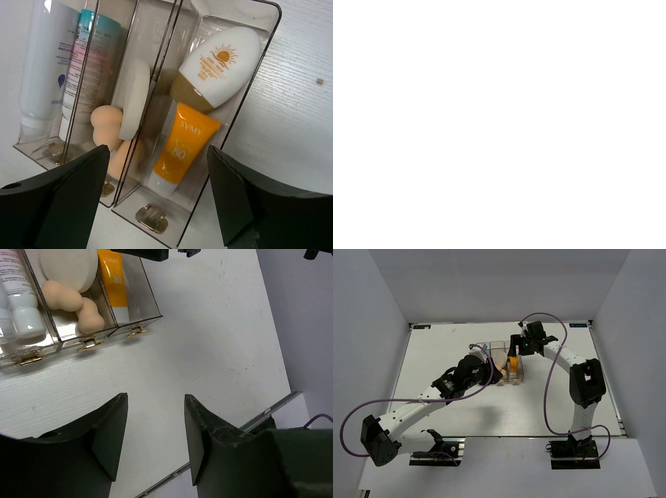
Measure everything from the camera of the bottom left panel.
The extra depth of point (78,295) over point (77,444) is twenty-two centimetres.
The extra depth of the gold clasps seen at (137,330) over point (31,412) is five centimetres.
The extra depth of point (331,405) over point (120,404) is forty-eight centimetres.
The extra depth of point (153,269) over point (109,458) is thirty centimetres.
